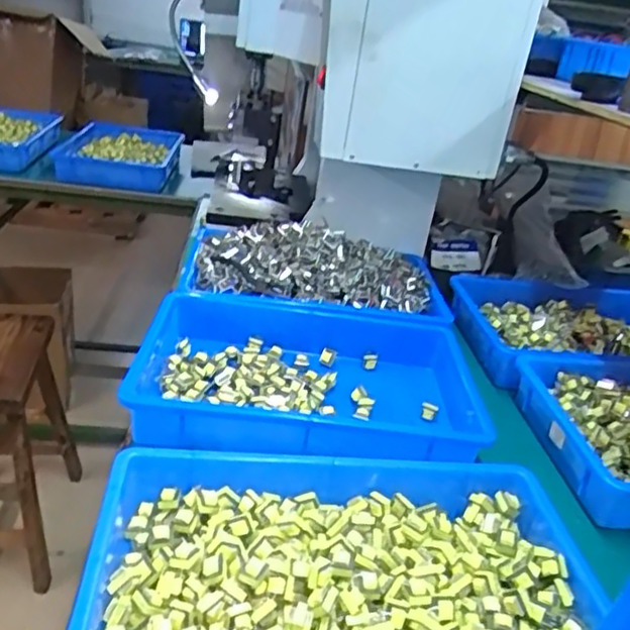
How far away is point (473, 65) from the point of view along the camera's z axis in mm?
686

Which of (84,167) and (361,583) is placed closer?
(361,583)

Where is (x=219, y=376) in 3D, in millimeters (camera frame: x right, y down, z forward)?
(-109, 70, 730)

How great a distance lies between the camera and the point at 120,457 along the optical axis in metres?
0.519

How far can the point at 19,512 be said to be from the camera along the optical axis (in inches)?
49.50

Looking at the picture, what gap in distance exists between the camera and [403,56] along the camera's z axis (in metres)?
0.740

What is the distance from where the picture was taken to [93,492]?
4.909 ft

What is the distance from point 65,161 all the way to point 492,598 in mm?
1196

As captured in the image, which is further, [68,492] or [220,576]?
[68,492]

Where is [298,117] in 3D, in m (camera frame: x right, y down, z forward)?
(-0.036, -0.431, 1.400)

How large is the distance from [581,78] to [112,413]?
1662 millimetres

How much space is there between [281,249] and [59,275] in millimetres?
1153

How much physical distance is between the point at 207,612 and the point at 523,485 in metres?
0.293

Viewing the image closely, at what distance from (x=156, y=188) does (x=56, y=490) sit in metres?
0.736

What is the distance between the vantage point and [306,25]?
95.1 cm

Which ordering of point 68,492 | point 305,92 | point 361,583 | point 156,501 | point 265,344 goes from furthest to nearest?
point 68,492
point 305,92
point 265,344
point 156,501
point 361,583

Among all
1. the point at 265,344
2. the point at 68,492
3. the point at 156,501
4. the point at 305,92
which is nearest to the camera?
the point at 156,501

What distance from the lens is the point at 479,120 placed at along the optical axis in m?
0.824

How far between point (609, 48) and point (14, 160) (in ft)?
3.742

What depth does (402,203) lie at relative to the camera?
1.084 meters

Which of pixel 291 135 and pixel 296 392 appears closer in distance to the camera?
pixel 296 392

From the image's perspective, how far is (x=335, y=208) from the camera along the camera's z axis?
126.0cm

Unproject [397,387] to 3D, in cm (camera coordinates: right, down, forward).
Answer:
(10.0, 8.8, 78.2)
